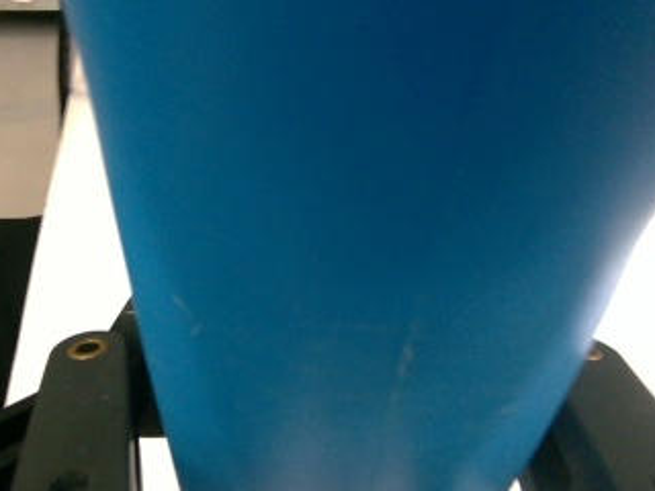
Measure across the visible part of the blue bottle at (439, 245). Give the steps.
True size ≈ 5.5 cm
Endpoints: (123, 245), (633, 245)
Size in pixels = 633 − 123 = 510 px
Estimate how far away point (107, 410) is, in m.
0.065
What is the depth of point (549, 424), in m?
0.067
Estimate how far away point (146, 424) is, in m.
0.077
